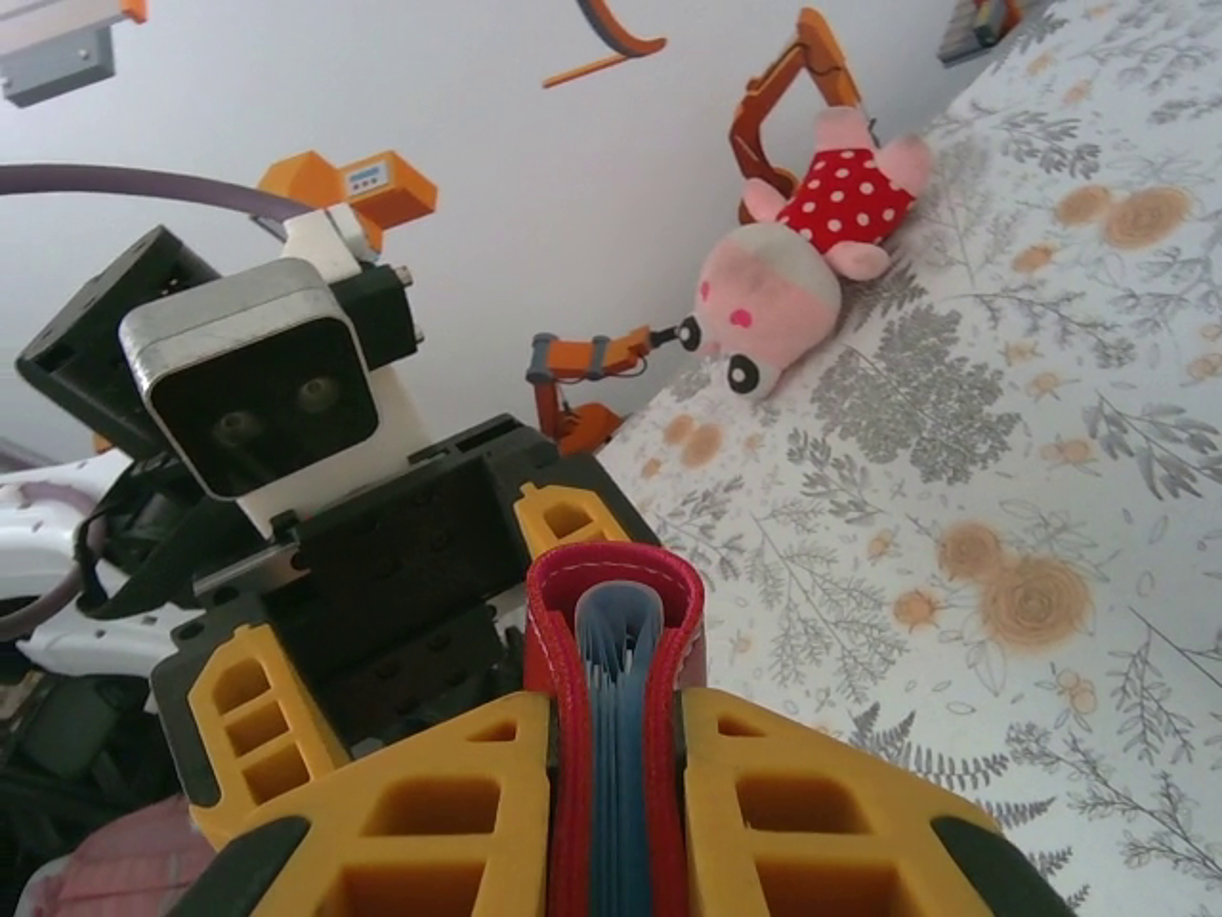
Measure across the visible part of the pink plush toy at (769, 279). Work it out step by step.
Real size ≈ 19.0 cm
Opposite edges: (704, 354), (889, 143)
Size in the image = √((889 − 704)² + (354 − 143)²) = 281 px
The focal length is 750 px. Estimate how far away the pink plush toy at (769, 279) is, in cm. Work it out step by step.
Distance from the camera = focal length × real size ÷ size in the image = 750 × 19.0 ÷ 281 = 50.7 cm
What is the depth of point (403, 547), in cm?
20.0
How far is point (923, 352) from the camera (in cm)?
46.2
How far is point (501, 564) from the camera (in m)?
0.218
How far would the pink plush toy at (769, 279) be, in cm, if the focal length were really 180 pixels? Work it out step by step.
Distance from the camera = focal length × real size ÷ size in the image = 180 × 19.0 ÷ 281 = 12.2 cm
